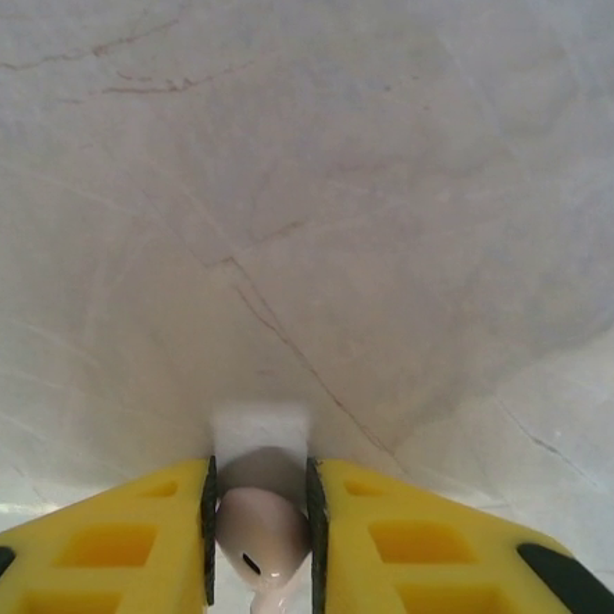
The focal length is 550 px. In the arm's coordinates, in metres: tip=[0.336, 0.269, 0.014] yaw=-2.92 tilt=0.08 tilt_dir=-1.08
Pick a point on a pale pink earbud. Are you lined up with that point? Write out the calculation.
Pale pink earbud: at (261, 520)
Where the gripper would land: (261, 488)
Error right in the image ≈ 0.001 m
Error up in the image ≈ -0.001 m
Image right, in the arm's axes = (cos(yaw), sin(yaw)) = (cos(-2.92), sin(-2.92)) = (-0.976, -0.220)
Image up, in the arm's axes = (-sin(yaw), cos(yaw)) = (0.220, -0.976)
Move = error right × image right + error up × image up = 0.001 × (-0.976, -0.220) + (-0.001) × (0.220, -0.976) = (-0.001, 0.001) m
New position = tip + move = (0.336, 0.269) + (-0.001, 0.001) = (0.335, 0.270) m
Distance to move = √((-0.001)² + 0.001²) = 0.001 m
Lined up (within 0.02 m)? 0.001 < 0.02, so yes
